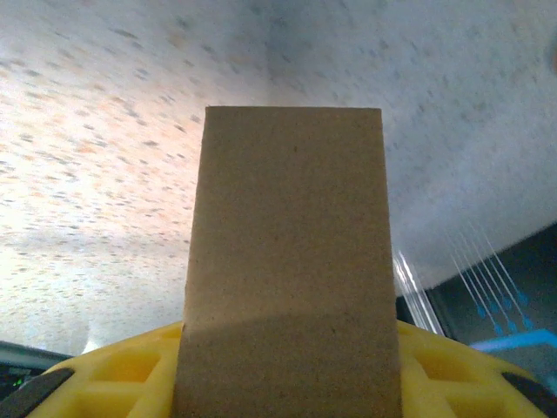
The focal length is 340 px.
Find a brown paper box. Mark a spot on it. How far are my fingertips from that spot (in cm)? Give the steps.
Where the fingertips would meet: at (283, 333), depth ≈ 9.3 cm
Brown paper box: at (289, 335), depth ≈ 6.6 cm
Forward = object depth − fingertip depth = 6.6 − 9.3 = -2.7 cm
Right of the fingertips ≈ 0.1 cm
Down from the fingertips ≈ -0.9 cm
Distance = √(forward² + right² + down²) = √((-2.7)² + 0.1² + (-0.9)²) = 2.8 cm
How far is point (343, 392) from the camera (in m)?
0.064
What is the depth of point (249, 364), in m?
0.065
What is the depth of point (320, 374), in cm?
6.4
